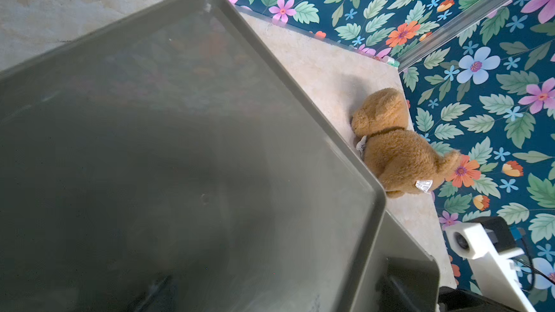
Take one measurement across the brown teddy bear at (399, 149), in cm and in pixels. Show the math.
Physical size ≈ 21.7 cm
Edges: (360, 108), (436, 187)
Size in the image = √((436 − 360)² + (187 − 108)²) = 110 px
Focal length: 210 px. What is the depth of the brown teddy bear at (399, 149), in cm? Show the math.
Distance from the camera = focal length × physical size / size in the image = 210 × 21.7 / 110 = 41.4 cm
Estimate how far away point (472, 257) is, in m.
0.220
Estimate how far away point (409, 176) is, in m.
0.401
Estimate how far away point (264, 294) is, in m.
0.118
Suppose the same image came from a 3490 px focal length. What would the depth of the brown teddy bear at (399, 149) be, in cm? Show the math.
Distance from the camera = focal length × physical size / size in the image = 3490 × 21.7 / 110 = 688.5 cm
